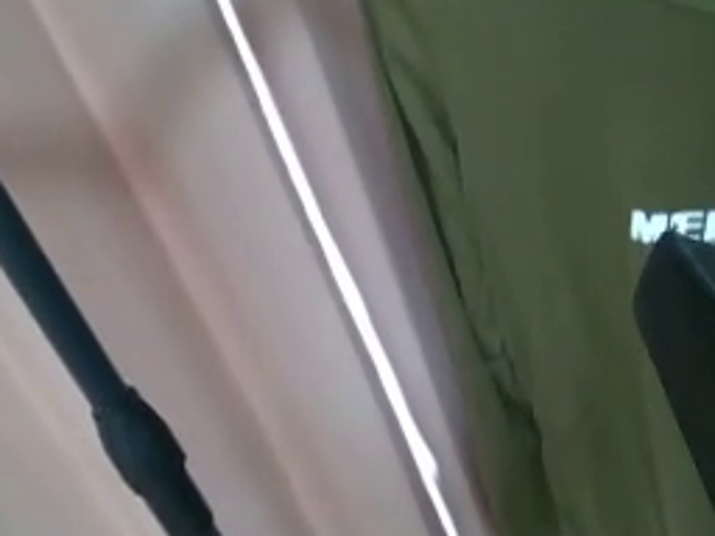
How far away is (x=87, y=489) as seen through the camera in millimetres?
743

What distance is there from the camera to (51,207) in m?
0.572

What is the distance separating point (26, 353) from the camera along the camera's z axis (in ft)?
2.129

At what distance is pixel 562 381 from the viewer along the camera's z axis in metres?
0.601

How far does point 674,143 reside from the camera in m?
0.454

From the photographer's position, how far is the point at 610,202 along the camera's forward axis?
495 millimetres

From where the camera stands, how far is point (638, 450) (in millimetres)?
610
